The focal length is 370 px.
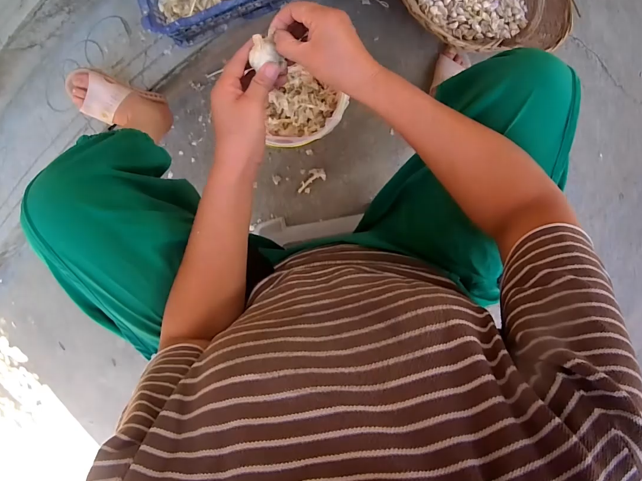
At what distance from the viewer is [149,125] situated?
0.61 meters

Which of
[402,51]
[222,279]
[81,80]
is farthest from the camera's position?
[402,51]

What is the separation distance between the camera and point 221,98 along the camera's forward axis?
342 millimetres

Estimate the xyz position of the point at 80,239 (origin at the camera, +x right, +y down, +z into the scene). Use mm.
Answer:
(-245, 3, 315)

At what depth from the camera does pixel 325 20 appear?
29.7cm

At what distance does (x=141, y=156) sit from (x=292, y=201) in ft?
1.51

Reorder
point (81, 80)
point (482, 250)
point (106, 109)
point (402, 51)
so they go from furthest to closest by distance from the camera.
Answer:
point (402, 51), point (106, 109), point (81, 80), point (482, 250)

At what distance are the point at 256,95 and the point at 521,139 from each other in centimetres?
28.0

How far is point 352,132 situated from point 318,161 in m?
0.10

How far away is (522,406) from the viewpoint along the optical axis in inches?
7.18

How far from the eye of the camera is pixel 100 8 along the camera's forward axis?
0.59 metres

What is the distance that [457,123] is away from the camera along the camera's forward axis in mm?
319

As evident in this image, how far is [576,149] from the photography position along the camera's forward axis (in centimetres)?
83.3

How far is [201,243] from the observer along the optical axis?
359mm

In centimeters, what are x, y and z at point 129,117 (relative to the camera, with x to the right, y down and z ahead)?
(-36.1, -23.1, 59.7)

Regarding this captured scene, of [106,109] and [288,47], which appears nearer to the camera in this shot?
[288,47]

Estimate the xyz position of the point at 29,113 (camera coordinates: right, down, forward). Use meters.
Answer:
(-0.730, -0.309, 0.659)

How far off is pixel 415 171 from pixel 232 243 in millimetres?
253

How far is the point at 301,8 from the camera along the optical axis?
30.5cm

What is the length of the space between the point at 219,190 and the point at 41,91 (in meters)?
0.71

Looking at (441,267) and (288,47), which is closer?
(288,47)

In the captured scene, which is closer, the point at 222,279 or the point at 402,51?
the point at 222,279

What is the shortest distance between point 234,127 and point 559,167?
1.157ft
